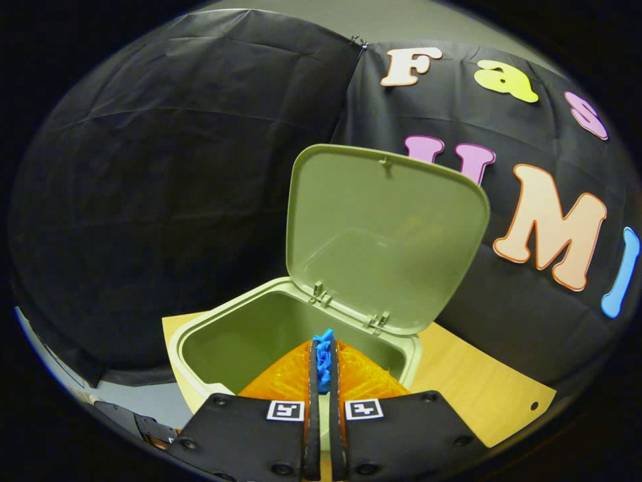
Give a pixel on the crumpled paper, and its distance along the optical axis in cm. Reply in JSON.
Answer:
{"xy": [323, 355], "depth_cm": 11.2}

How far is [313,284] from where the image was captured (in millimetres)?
248

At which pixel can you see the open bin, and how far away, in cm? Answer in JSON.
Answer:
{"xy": [200, 338], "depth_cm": 16.0}

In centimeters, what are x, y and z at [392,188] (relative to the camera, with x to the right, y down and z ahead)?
(5.7, -4.9, 16.7)

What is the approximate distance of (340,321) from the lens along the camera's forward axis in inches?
8.49

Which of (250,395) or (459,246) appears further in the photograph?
(459,246)

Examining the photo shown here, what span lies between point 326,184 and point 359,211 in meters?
0.044

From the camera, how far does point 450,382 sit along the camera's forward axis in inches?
14.76

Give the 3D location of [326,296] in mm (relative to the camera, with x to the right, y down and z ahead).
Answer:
(6, 69, 236)

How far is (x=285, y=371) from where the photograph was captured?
0.300 ft

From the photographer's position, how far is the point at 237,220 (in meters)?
0.792

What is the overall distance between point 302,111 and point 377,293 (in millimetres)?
921

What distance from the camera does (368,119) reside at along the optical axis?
834 mm

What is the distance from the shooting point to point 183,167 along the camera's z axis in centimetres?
59.3

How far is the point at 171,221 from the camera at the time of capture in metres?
0.625

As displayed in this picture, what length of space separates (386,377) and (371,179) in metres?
0.162

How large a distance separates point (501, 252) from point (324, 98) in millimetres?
974

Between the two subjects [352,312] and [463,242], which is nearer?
[463,242]

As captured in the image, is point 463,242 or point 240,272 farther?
point 240,272
